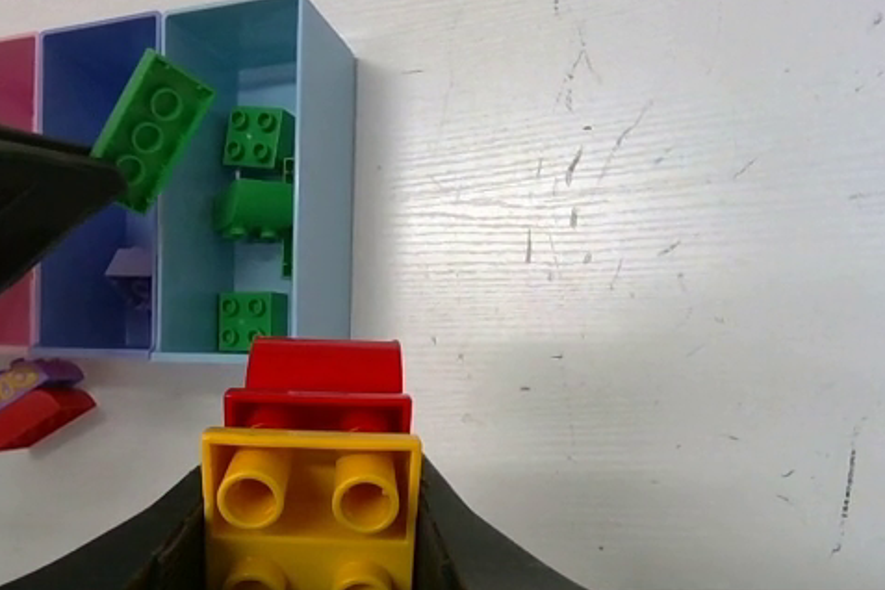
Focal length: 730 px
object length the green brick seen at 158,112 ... 5.0 cm
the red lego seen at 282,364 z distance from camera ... 14.4 cm
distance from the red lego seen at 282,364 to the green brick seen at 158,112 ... 20.3 cm
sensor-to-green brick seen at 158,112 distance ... 30.2 cm
